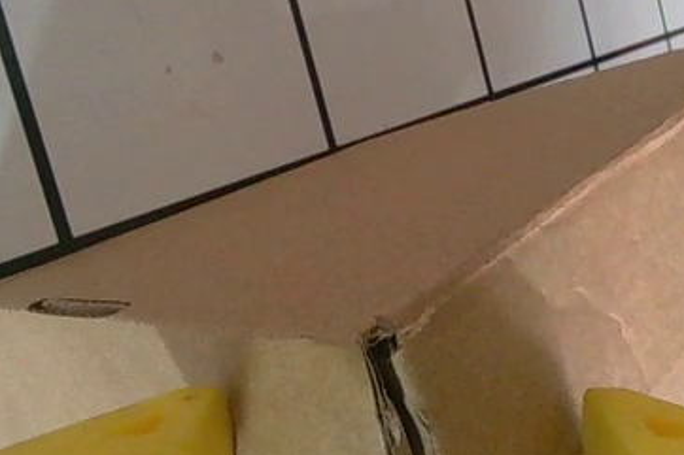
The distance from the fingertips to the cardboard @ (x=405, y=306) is 2.3 centimetres.
